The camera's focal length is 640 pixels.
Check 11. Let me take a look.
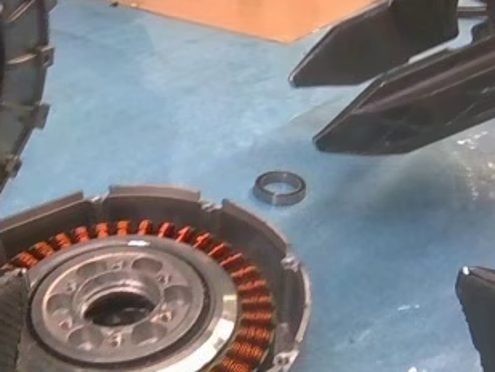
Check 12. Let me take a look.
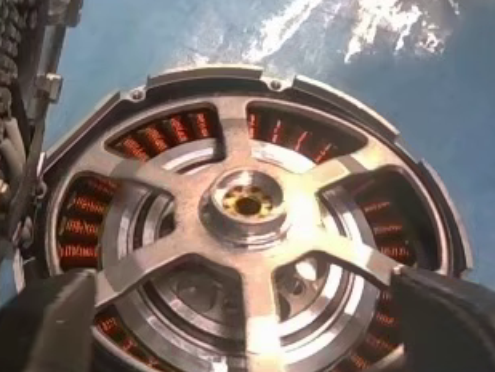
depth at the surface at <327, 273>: 12.9 cm.
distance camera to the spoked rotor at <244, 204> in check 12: 13.2 cm.
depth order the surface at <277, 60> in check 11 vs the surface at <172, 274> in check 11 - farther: The surface at <277, 60> in check 11.
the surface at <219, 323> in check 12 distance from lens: 12.1 cm.
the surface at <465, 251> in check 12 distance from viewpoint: 13.6 cm.
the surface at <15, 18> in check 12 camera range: 10.1 cm.
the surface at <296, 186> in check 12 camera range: 13.7 cm.
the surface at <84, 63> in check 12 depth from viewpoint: 19.7 cm.
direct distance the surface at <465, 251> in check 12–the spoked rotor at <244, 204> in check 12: 4.7 cm.
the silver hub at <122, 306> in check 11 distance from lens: 16.3 cm.
